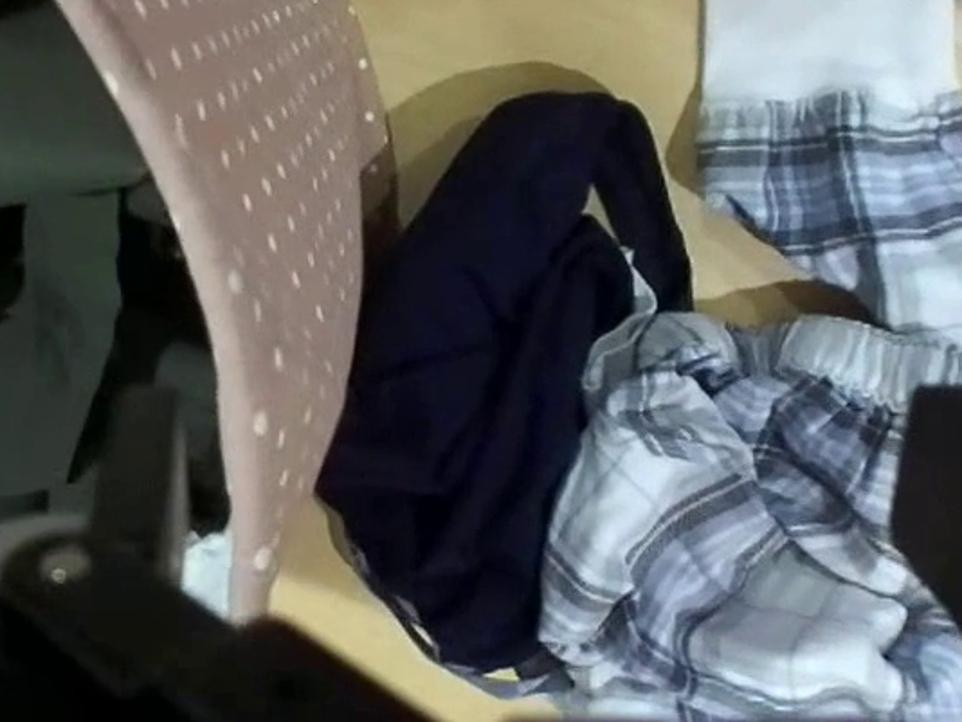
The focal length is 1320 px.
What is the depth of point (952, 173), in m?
0.646
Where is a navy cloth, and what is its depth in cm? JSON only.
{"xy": [483, 380], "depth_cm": 61.8}
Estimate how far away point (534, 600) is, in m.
0.634
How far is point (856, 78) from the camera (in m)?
0.649
